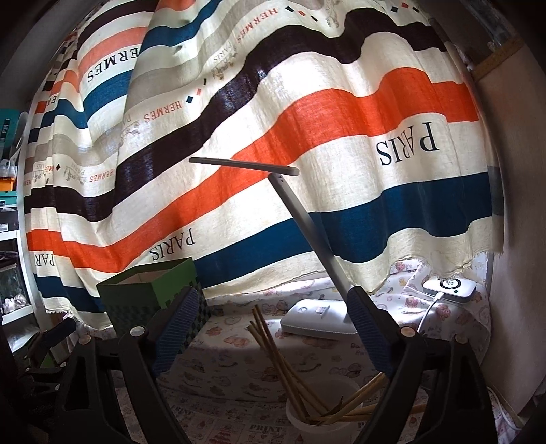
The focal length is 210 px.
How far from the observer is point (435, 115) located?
155 millimetres

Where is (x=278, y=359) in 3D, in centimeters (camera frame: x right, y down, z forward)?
(0.7, 15.4, 21.8)

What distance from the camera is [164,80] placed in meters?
0.299

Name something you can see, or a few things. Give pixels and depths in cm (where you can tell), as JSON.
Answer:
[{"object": "round white plastic cup", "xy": [325, 431]}, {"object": "slim grey desk lamp", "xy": [307, 222], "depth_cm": 27.6}, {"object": "cartoon-printed cotton tablecloth", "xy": [222, 362], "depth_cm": 29.0}]

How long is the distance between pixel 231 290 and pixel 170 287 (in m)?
0.132

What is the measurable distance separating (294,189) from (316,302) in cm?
19.1

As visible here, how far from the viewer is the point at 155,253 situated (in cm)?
42.5

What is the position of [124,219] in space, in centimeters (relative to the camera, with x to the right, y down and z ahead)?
(-28.7, -2.1, 33.1)

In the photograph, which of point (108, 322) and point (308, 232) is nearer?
point (308, 232)

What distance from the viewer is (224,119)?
12.82 inches

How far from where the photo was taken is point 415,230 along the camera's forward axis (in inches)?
9.95

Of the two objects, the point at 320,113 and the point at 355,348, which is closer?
the point at 320,113

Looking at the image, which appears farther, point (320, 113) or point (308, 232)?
point (308, 232)

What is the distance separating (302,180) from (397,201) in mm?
141

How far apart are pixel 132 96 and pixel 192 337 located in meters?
0.460

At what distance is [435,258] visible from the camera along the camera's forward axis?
19.5cm

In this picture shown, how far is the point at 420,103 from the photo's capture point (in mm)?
159

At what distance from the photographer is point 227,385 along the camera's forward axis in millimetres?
297
